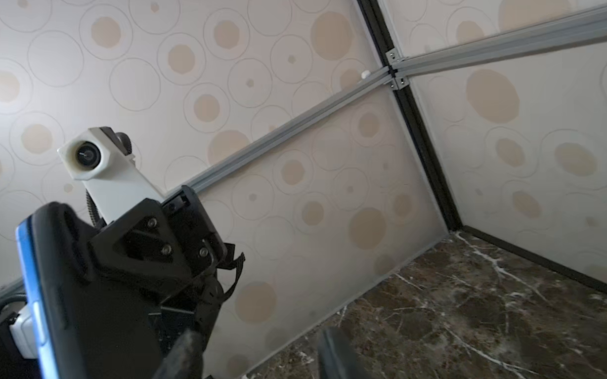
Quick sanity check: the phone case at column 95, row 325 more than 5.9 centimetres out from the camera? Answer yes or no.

Yes.

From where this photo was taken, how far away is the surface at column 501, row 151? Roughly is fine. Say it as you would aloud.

Seventy-one centimetres.

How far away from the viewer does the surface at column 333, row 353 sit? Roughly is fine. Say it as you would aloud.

Nine centimetres.

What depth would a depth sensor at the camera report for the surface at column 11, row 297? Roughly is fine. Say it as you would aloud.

Sixty-three centimetres.

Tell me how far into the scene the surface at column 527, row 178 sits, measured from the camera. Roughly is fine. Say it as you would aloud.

Sixty-nine centimetres.

